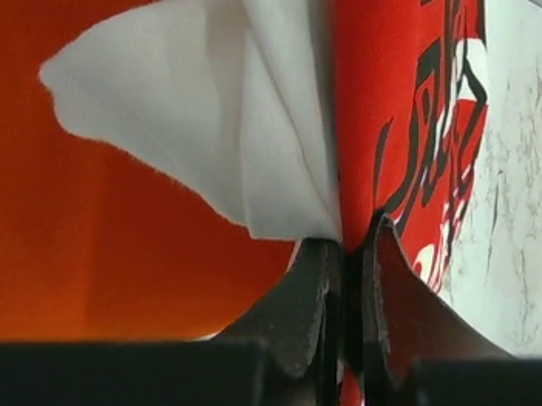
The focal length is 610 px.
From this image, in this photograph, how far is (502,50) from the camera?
54.0 cm

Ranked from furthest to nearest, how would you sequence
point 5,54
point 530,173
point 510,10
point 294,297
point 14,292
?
point 530,173 → point 510,10 → point 14,292 → point 5,54 → point 294,297

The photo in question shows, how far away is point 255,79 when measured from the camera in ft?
0.396

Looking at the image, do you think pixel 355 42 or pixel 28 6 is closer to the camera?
pixel 355 42

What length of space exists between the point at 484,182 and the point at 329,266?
1.586 ft

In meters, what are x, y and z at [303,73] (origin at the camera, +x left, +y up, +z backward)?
(-0.006, 0.026, -0.118)

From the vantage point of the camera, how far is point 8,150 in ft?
0.707

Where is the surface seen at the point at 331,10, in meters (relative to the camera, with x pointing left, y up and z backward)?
(-0.012, 0.039, -0.120)

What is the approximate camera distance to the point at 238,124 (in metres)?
0.128

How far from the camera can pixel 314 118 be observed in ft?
0.391

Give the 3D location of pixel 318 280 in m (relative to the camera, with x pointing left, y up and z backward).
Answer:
(-0.008, -0.012, -0.099)

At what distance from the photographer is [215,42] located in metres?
0.127

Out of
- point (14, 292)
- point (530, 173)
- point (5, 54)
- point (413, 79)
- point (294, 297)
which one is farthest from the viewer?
point (530, 173)

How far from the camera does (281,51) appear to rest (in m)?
0.117

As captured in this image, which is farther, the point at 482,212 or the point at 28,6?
the point at 482,212

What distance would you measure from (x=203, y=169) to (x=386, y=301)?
5.8 cm

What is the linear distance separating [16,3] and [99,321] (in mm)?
120

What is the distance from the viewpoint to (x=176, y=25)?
127 millimetres

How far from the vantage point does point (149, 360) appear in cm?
3.6

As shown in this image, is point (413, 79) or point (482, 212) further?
point (482, 212)

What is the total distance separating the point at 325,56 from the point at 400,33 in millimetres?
16

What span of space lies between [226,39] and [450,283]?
454 millimetres
